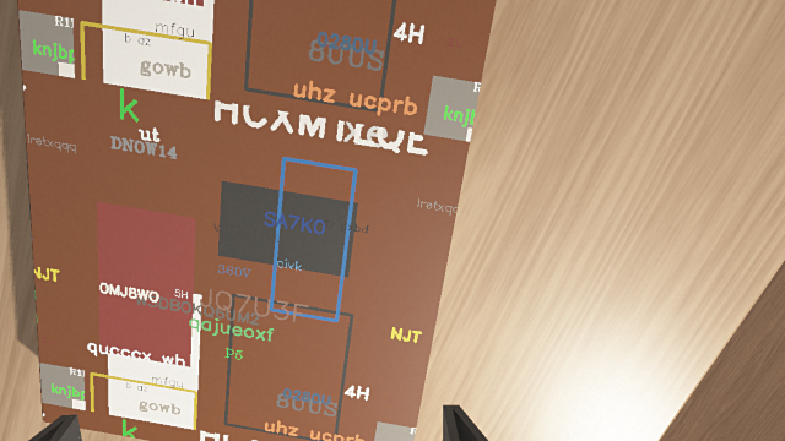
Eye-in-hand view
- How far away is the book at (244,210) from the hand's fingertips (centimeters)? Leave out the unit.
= 11.9
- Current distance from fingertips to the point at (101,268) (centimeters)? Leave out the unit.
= 15.0
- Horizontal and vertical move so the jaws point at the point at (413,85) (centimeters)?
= right: 4.2, up: 6.5
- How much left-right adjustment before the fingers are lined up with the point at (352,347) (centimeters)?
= right: 1.8
